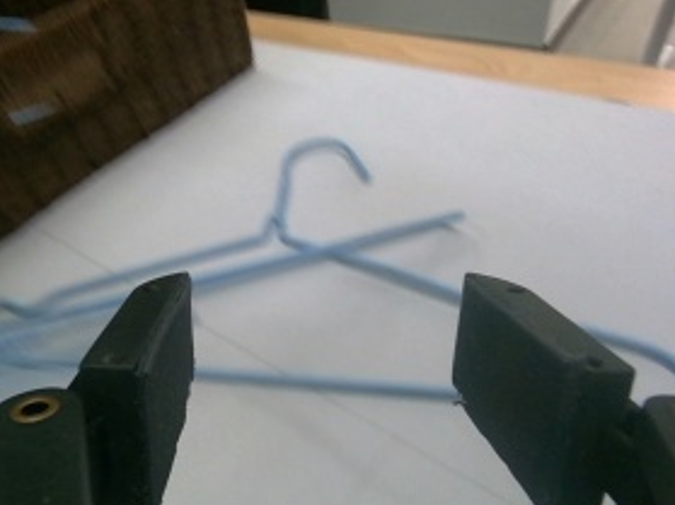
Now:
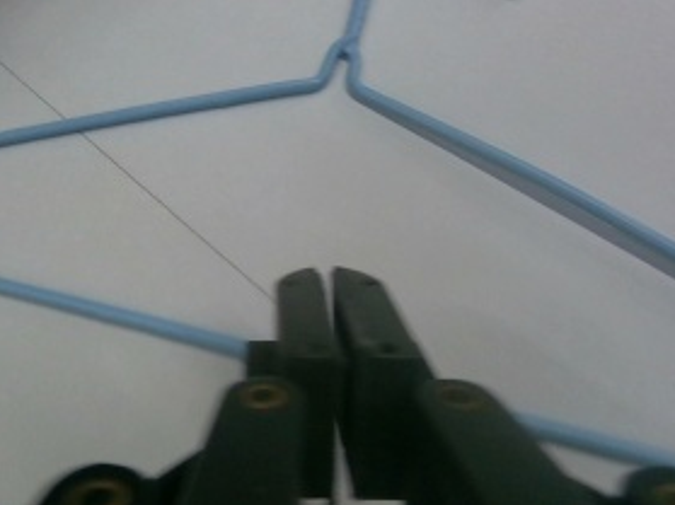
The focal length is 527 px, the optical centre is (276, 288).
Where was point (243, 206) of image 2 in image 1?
[223, 305]
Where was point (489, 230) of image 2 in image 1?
[363, 298]
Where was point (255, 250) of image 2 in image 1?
[232, 326]
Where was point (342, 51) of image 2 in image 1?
[273, 218]
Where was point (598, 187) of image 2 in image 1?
[421, 269]
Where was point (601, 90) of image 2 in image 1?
[419, 221]
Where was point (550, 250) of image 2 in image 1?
[397, 303]
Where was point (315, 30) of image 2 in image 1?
[258, 209]
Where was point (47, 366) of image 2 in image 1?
hidden
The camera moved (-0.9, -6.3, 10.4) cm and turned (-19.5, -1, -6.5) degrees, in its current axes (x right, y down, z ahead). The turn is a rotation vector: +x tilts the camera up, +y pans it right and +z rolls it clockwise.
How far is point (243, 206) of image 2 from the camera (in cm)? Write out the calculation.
In image 1: (223, 305)
Lens distortion: small
Without the rotation = (223, 305) rotated by (19.5, 1, 6.5) degrees = (239, 115)
Shift in y = 115 - 206 = -91 px
Pixels from centre = 115 - 288 = -173 px
Depth = (focal length · move down - pixels from centre · move ahead) / shift = (527 · (-6.3) - (-173) · 10.4) / (-91) = (-3320.1 - (-1799.2)) / (-91) = -1520.9 / (-91) = 16.7 cm
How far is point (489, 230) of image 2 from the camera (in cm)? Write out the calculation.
In image 1: (363, 298)
Lens distortion: small
Without the rotation = (363, 298) rotated by (19.5, 1, 6.5) degrees = (386, 124)
Shift in y = 124 - 230 = -106 px
Pixels from centre = 124 - 288 = -164 px
Depth = (focal length · move down - pixels from centre · move ahead) / shift = (527 · (-6.3) - (-164) · 10.4) / (-106) = (-3320.1 - (-1705.6)) / (-106) = -1614.5 / (-106) = 15.2 cm
